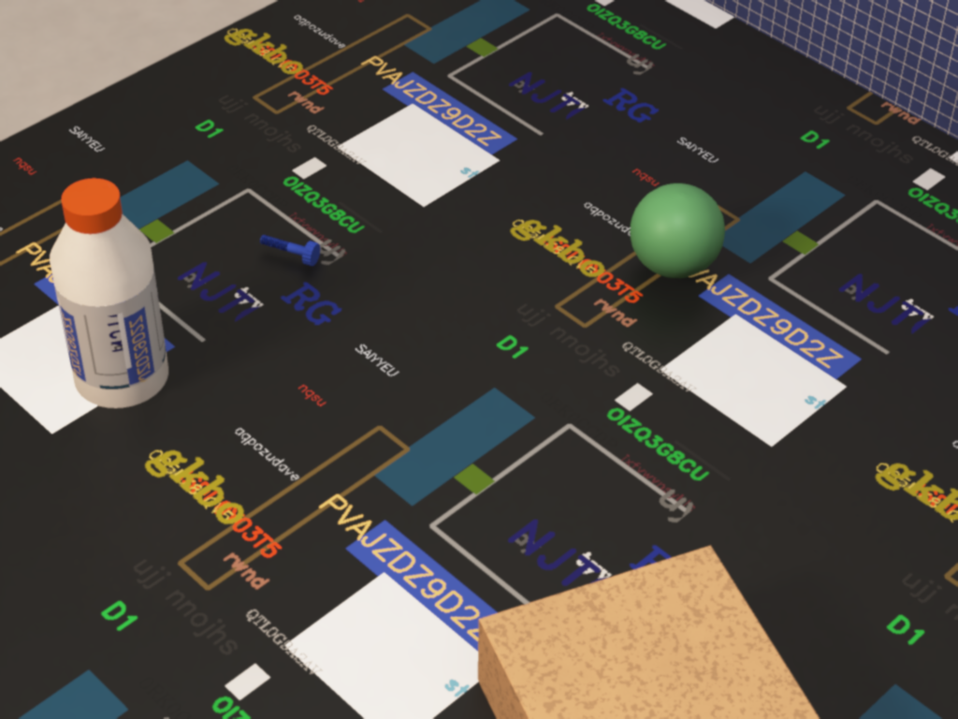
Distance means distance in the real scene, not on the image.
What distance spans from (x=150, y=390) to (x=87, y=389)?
3.5cm

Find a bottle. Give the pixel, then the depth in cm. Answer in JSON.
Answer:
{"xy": [108, 299], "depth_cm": 99.6}

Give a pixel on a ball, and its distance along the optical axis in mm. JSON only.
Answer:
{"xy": [677, 230], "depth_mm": 1096}

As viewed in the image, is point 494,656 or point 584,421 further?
point 584,421

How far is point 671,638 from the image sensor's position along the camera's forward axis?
2.899 ft

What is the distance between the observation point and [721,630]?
887mm

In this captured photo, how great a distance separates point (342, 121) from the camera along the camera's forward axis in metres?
1.242

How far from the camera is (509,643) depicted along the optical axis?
2.887ft

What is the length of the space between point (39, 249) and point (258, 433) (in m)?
0.212

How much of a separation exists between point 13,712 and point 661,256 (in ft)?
1.482

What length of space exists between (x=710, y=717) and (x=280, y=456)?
30.0 centimetres

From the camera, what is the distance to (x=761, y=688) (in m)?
0.864

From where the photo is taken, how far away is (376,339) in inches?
43.14

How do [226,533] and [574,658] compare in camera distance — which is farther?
[226,533]

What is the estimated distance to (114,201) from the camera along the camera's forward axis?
0.977m

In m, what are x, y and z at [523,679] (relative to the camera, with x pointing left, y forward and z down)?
(-0.021, 0.866, 0.148)

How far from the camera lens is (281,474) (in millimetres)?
1020

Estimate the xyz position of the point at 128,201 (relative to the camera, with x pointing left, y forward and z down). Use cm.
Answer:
(22.1, 118.1, -10.0)

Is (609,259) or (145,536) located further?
(609,259)
